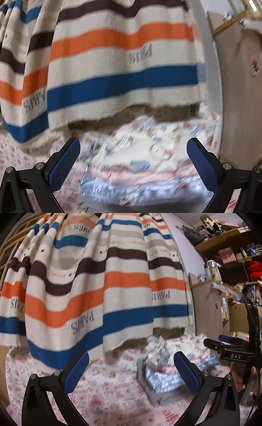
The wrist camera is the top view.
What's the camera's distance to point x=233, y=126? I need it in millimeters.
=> 337 mm
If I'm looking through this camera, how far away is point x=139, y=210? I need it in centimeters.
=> 18.5 cm
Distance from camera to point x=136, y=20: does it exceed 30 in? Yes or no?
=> No
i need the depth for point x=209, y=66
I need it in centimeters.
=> 39.8 cm
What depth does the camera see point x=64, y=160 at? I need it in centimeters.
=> 7.7 cm
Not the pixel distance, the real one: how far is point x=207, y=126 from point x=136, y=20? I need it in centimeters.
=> 45.2 cm
